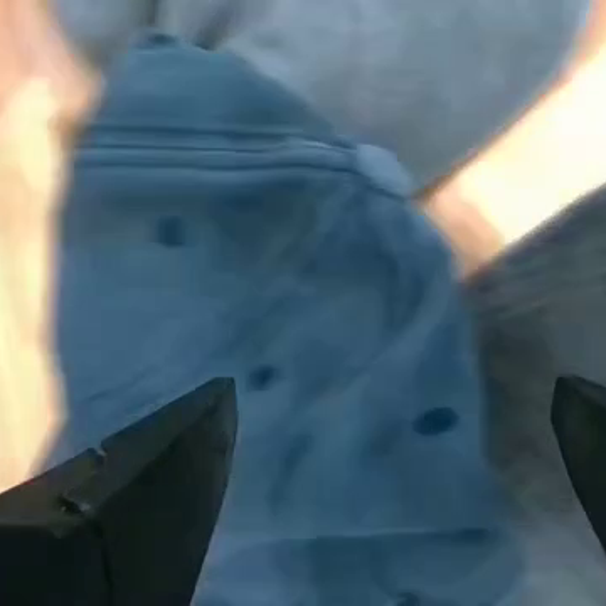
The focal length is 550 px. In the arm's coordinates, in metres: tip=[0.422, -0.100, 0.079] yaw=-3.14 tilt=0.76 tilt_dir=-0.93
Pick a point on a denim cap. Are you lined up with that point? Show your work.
Denim cap: at (255, 261)
Spot straight below the gripper: (492, 406)
Gap right in the image ≈ -0.052 m
Gap up in the image ≈ 0.039 m
Image right, in the arm's axes = (cos(yaw), sin(yaw)) = (cos(-3.14), sin(-3.14)) = (-1.000, -0.002)
Image up, in the arm's axes = (-sin(yaw), cos(yaw)) = (0.002, -1.000)
Move = gap right × image right + gap up × image up = -0.052 × (-1.000, -0.002) + 0.039 × (0.002, -1.000) = (0.052, -0.039) m
New position = tip + move = (0.422, -0.100) + (0.052, -0.039) = (0.474, -0.139) m
Length of the move = √(0.052² + (-0.039)²) = 0.065 m
Lined up (within 0.02 m)? 0.065 ≥ 0.02, so no
